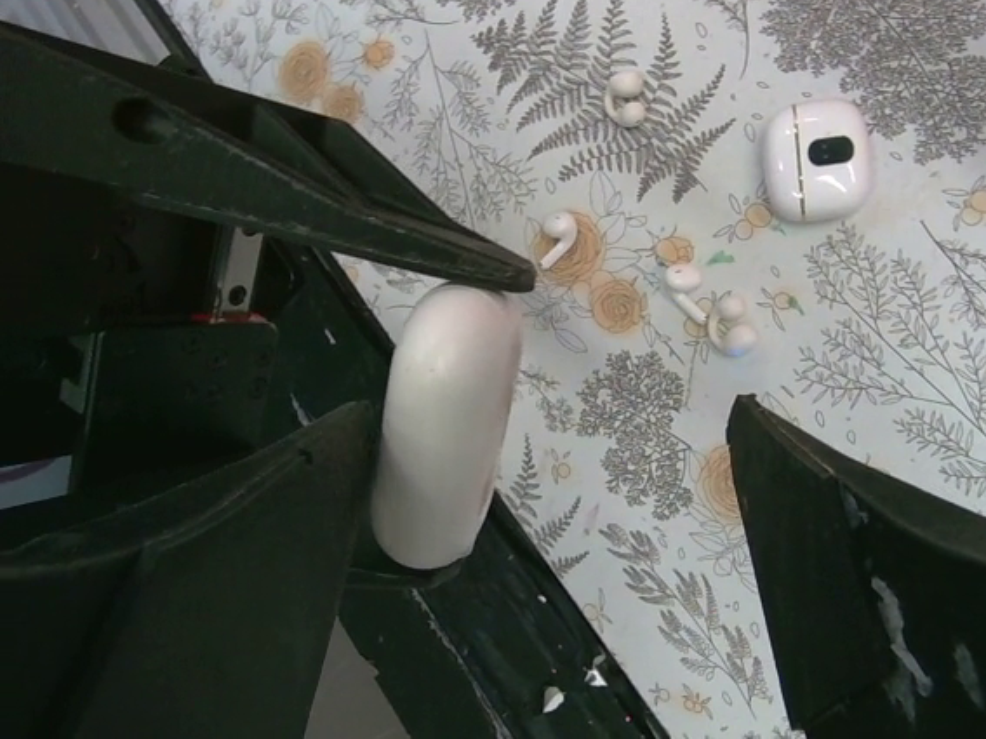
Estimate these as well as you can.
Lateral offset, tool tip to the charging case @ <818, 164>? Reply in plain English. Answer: The side-to-side move that centers the gripper on the charging case @ <818, 164> is 0.115 m to the right.
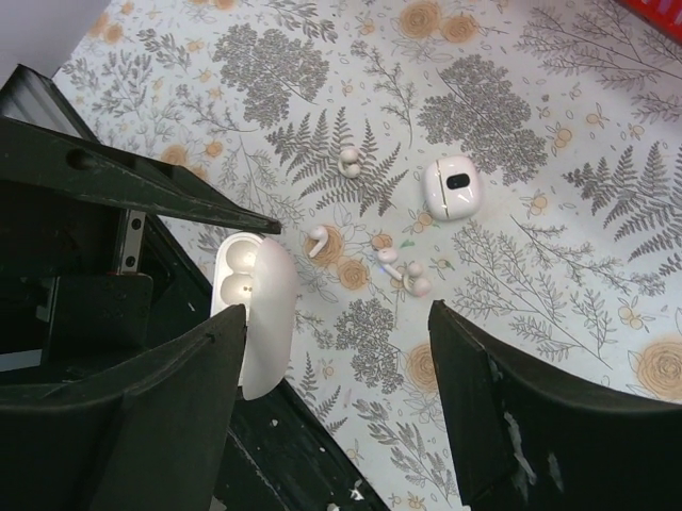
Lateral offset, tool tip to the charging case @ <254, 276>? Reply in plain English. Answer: The side-to-side move that centers the gripper on the charging case @ <254, 276> is 0.035 m to the left.
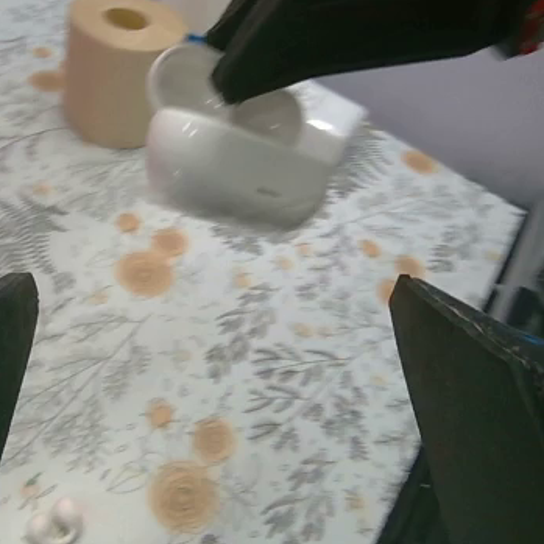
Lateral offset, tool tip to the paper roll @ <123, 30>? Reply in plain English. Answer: The side-to-side move that centers the gripper on the paper roll @ <123, 30> is 0.083 m to the left.
